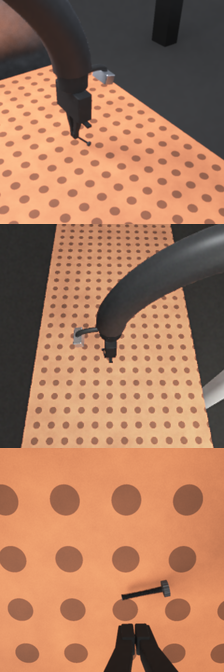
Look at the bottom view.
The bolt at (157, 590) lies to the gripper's right.
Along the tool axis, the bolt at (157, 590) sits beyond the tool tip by 0.6 in.
